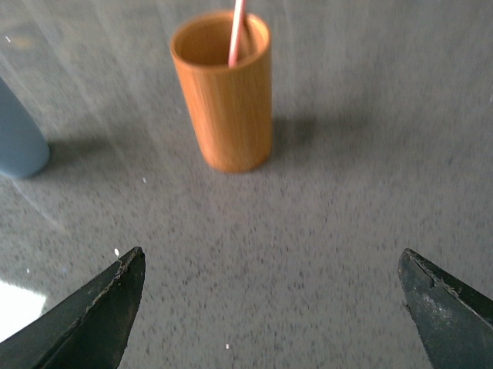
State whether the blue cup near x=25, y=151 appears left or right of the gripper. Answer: left
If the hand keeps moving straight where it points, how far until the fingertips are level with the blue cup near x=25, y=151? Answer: 8.4 inches
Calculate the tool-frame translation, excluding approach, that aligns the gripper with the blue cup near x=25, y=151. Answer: left by 9.4 inches and down by 2.2 inches
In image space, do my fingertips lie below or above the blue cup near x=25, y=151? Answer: below
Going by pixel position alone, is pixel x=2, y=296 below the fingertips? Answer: yes
